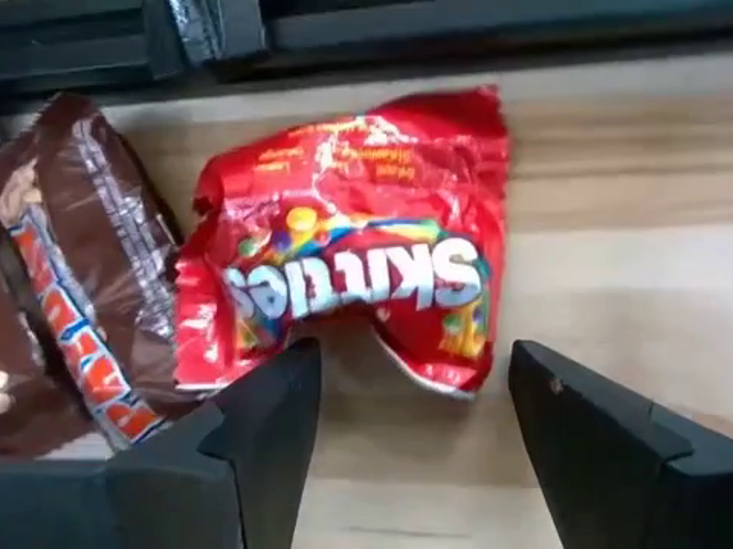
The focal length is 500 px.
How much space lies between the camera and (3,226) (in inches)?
4.41

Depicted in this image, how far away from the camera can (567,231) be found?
109 mm

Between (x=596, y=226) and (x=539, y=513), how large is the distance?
0.06m

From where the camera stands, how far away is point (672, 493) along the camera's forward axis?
0.06 metres

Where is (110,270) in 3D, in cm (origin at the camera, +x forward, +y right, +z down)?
(10.6, -5.4, -0.1)

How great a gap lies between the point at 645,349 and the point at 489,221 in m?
0.04

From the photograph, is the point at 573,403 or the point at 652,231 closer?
the point at 573,403

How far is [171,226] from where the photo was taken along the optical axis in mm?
114

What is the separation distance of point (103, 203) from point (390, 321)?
0.219 ft

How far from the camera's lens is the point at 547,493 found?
0.287 feet

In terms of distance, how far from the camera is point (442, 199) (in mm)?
98

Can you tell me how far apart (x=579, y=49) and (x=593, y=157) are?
2.4 centimetres

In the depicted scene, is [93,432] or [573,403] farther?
[93,432]

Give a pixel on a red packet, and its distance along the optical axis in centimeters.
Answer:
(345, 246), 9.4 centimeters

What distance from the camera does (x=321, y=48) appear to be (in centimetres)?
10.1

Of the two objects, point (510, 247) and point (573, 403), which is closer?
point (573, 403)

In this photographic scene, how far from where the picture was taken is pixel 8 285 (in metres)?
0.11

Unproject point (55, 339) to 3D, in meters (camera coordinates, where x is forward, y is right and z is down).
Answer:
(0.107, -0.067, 0.014)
